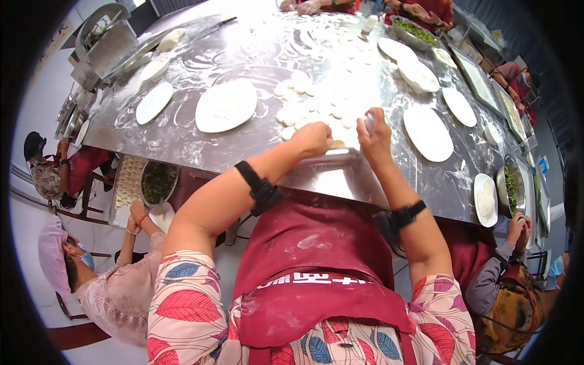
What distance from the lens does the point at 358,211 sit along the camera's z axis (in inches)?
16.62

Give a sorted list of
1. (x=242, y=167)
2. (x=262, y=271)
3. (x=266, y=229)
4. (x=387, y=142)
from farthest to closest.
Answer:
(x=266, y=229), (x=262, y=271), (x=387, y=142), (x=242, y=167)

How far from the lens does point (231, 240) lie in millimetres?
909

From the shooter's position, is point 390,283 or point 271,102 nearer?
point 390,283

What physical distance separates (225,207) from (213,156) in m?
0.236

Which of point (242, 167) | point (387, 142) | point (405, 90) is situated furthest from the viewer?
point (405, 90)

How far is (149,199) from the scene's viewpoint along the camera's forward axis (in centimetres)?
64.7

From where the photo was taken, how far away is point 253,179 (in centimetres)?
27.6

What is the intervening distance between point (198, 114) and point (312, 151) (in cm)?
35.8

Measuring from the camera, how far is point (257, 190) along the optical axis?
11.10 inches

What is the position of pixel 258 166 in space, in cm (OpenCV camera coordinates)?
(-5.5, -3.2, 27.8)

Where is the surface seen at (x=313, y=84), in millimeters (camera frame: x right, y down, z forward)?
(53, -301, 479)

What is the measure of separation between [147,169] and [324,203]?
32.66 inches

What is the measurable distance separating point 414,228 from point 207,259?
338 millimetres

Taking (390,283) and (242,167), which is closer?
(242,167)

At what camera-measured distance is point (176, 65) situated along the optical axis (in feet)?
1.738

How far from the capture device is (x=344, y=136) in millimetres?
432

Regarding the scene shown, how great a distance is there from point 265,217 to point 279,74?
1.384 feet

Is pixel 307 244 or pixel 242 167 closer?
pixel 242 167

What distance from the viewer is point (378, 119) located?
1.008 ft

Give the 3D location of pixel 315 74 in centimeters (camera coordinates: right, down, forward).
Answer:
(6.1, -34.6, 48.9)

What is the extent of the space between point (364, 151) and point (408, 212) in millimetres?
145

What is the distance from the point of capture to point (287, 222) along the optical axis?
0.435 metres
